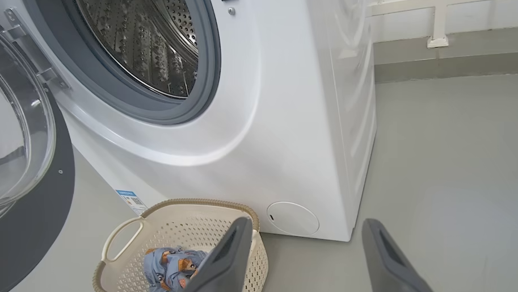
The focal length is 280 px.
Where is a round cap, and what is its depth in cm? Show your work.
Position in the image: (293, 217)
Edge pixels: (266, 215), (319, 222)
Size in pixels = √((319 - 266)² + (222 - 215)²) = 53 px
Real size ≈ 10.5 cm
Distance = focal length · real size / size in pixels = 280 · 10.5 / 53 = 55.5 cm
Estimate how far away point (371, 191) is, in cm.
64.0
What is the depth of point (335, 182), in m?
0.430
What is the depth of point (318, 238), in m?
0.551
